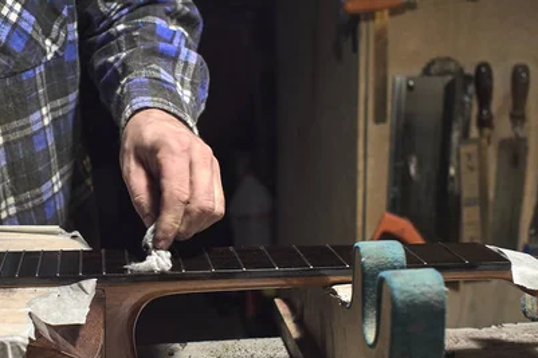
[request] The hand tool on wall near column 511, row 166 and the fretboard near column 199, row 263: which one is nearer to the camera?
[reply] fretboard
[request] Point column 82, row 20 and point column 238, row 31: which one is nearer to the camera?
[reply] point column 82, row 20
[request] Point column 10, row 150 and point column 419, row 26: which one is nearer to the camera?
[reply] point column 10, row 150
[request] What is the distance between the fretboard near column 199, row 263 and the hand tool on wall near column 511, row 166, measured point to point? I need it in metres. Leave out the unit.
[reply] 0.87
